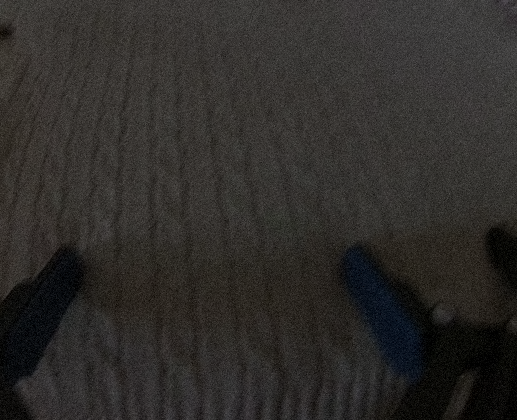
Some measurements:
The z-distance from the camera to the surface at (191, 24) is 17 centimetres.
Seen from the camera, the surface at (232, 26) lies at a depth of 18 centimetres.
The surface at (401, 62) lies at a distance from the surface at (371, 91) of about 5 centimetres.
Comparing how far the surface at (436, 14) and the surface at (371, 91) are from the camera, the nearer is the surface at (371, 91).
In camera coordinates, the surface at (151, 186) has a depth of 12 centimetres.
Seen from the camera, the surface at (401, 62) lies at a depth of 18 centimetres.
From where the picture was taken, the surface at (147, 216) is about 12 centimetres away.
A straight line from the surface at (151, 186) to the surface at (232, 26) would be 13 centimetres long.
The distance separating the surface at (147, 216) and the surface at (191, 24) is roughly 14 centimetres.
